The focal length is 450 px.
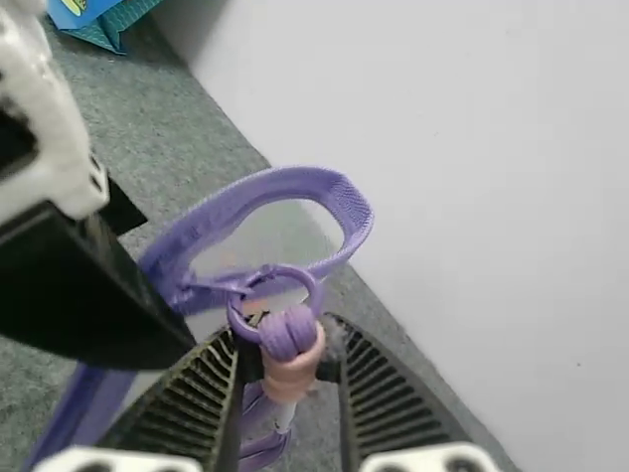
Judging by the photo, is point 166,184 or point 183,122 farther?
point 183,122

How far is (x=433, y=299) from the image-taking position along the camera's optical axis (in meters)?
0.510

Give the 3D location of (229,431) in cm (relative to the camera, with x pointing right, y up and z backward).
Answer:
(-1.8, -4.1, -9.5)

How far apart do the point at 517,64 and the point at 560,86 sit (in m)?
0.044

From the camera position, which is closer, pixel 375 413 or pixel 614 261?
pixel 375 413

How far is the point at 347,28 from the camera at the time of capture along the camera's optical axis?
49.0 centimetres

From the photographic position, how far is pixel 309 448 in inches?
13.89

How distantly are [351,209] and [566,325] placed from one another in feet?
1.331

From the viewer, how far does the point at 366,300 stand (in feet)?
1.685

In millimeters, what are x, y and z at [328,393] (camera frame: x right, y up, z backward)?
(12, -139, -398)

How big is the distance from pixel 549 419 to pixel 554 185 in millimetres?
251

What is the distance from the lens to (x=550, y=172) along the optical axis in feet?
1.381

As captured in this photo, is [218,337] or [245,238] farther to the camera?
[245,238]

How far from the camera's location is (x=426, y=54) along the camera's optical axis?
0.453m

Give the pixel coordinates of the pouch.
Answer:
(265,211)

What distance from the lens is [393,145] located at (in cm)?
49.4

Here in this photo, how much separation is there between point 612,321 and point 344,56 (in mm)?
386

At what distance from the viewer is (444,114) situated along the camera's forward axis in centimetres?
45.8
